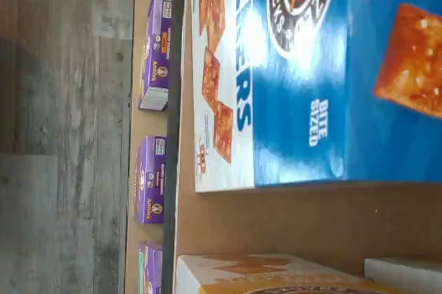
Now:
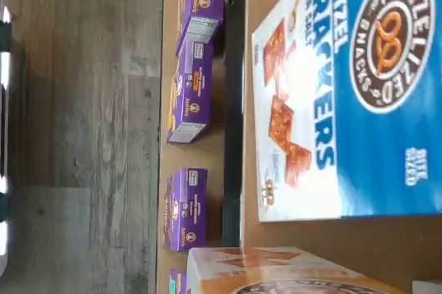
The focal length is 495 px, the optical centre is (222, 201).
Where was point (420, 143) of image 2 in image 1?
[324, 93]
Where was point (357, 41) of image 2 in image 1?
out of view
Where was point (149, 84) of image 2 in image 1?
[121, 46]
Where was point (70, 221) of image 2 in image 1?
[37, 190]
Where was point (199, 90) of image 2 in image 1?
[168, 52]
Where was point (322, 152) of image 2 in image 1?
[241, 110]
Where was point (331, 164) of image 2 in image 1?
[249, 123]
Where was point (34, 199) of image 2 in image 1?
out of view
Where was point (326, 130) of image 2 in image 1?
[245, 84]
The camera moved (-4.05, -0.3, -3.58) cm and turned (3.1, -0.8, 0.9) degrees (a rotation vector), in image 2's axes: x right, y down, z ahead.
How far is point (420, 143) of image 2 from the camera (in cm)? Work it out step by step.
In image 1: (324, 93)
Lens distortion: small
With the camera's turn undone = (324, 93) rotated by (-3.1, 0.8, -0.9) degrees = (329, 119)
Parallax in x = 329 - 420 = -91 px
Pixels from centre = 329 - 222 = 107 px
Depth = (focal length * move right - pixels from centre * move ahead) / parallax = (495 * (-4.05) - 107 * (-3.58)) / (-91) = (-2004.75 - (-383.06)) / (-91) = -1621.69 / (-91) = 17.8 cm
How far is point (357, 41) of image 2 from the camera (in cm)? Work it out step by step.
In image 1: out of view, so can't triangulate
Estimated depth ~ 22.3 cm
